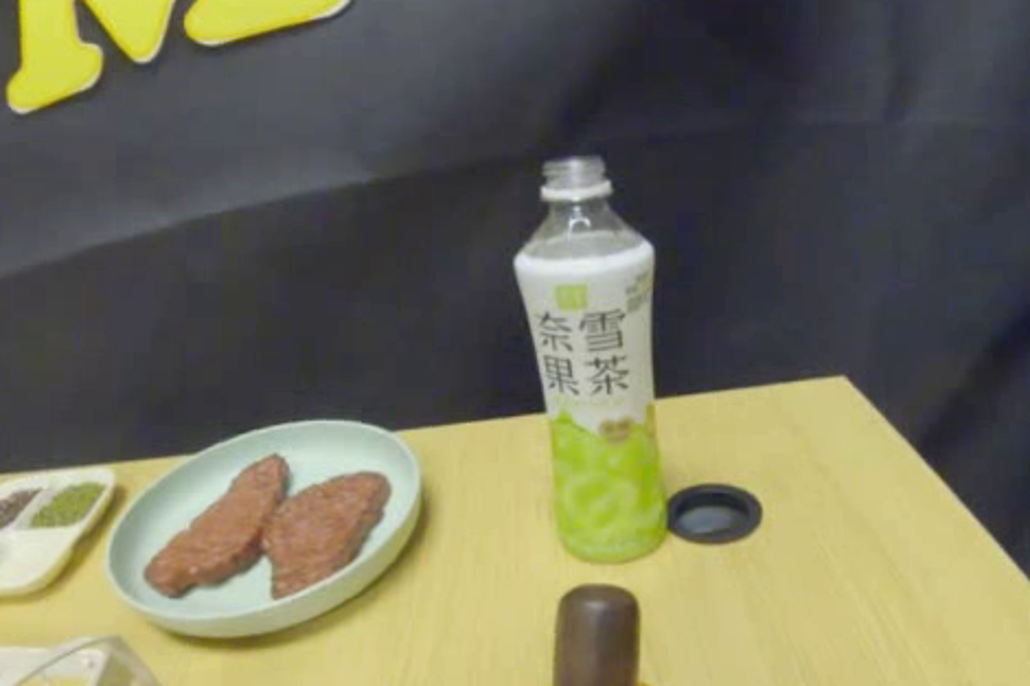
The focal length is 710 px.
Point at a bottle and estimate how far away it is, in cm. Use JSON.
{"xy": [586, 259], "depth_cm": 27.6}
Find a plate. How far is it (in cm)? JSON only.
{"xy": [323, 446], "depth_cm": 46.3}
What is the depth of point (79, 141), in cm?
43.8
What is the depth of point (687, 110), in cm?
50.8
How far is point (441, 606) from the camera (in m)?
0.343
